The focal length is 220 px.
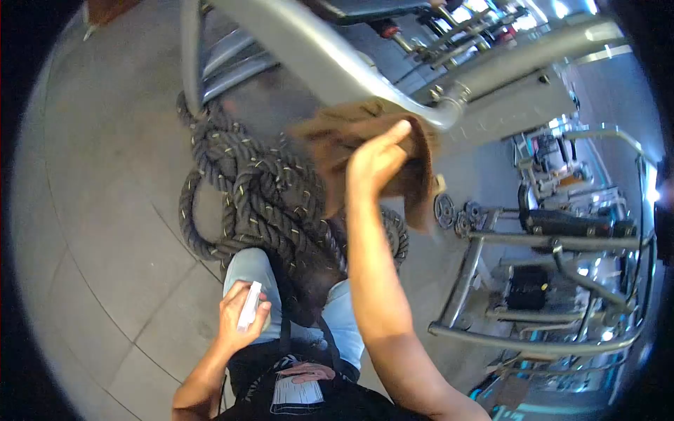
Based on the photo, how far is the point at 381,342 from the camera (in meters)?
0.280

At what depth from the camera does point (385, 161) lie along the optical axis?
27.5 cm

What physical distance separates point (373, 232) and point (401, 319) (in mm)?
142

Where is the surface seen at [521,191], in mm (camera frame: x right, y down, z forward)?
(1283, -129, 1138)

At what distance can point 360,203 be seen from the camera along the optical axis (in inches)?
11.43

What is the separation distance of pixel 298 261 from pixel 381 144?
22.50 inches

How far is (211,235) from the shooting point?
2.041 feet

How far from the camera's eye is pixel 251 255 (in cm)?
62.1

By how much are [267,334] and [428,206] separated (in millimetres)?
1085

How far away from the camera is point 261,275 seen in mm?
573

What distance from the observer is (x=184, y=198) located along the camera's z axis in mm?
599

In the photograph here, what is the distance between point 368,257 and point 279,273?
491 millimetres

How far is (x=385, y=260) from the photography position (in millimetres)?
300

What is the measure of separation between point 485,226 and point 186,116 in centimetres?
197.4

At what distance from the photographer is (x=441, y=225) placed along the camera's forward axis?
1225 millimetres

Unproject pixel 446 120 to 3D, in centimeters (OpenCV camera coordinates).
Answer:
(20.1, -17.0, 35.0)

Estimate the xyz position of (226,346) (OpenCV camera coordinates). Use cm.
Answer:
(-18.9, 22.6, 27.0)
